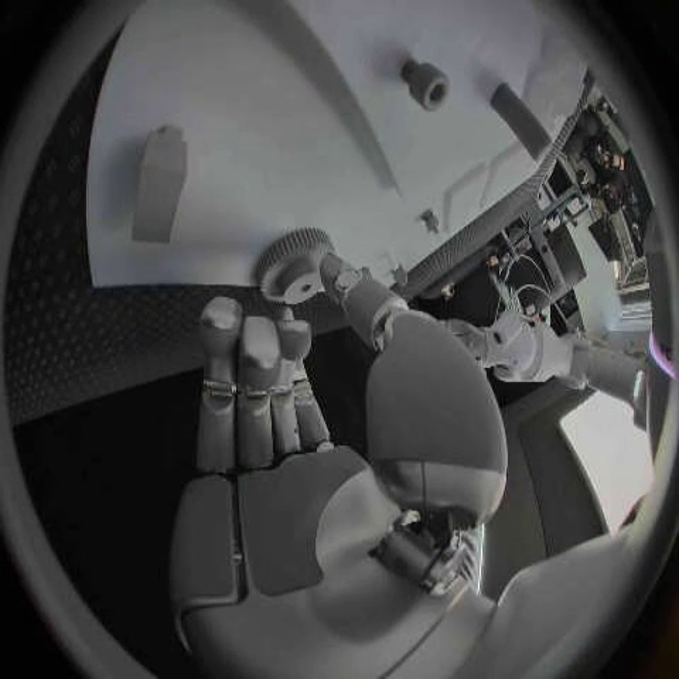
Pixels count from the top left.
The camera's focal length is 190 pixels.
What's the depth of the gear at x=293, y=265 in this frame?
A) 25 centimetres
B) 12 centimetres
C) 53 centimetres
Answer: B
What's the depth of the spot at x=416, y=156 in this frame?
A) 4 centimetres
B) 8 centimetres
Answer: B
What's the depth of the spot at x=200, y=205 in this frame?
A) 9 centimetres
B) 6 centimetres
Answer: B
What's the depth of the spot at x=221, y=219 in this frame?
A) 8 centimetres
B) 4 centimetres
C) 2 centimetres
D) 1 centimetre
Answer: A
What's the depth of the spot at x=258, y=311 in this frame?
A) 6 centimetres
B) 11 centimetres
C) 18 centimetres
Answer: C
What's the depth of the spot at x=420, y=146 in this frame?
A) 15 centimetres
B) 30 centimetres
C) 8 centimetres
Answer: C
